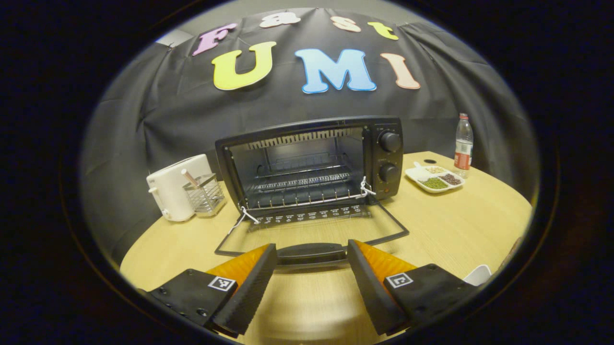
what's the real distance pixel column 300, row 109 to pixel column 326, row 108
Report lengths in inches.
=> Roughly 4.6 in.
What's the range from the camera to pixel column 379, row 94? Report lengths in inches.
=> Roughly 23.4 in.
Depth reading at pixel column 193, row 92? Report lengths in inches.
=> Roughly 19.9 in.
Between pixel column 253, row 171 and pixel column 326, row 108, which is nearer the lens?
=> Pixel column 253, row 171.
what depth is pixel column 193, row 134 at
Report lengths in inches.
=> Roughly 22.9 in.
